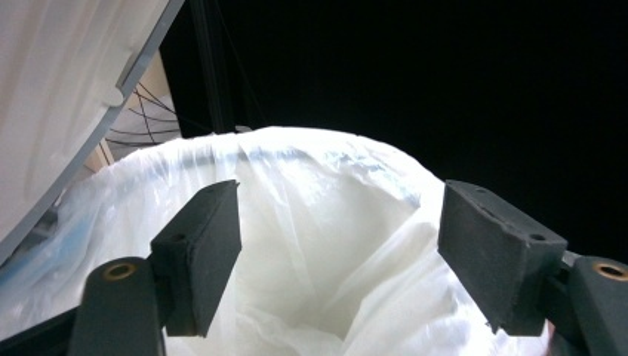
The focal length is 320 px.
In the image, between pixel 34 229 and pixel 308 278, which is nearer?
pixel 34 229

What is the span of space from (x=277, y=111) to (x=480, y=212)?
1.306 metres

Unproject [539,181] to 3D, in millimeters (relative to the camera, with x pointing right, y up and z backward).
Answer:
(522, -8, -739)

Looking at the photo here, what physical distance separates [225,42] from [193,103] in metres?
0.357

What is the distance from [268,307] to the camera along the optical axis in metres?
0.279

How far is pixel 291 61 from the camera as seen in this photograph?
1161 mm

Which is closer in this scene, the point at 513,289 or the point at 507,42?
the point at 513,289

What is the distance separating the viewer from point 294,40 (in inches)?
43.67

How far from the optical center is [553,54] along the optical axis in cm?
63.4

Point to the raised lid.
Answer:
(67, 82)

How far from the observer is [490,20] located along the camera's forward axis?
682mm

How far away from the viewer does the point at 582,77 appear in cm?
61.6

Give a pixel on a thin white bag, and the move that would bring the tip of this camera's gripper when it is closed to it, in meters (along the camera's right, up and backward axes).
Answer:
(326, 245), offset (0.001, -0.048, -0.151)

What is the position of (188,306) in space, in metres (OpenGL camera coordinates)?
(-0.028, -0.028, -0.071)

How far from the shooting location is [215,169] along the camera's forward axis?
24.2 cm

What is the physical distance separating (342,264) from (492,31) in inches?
26.78

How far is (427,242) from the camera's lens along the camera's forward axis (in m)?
0.178

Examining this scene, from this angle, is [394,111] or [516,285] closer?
[516,285]

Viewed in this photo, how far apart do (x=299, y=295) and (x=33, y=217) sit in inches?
7.74
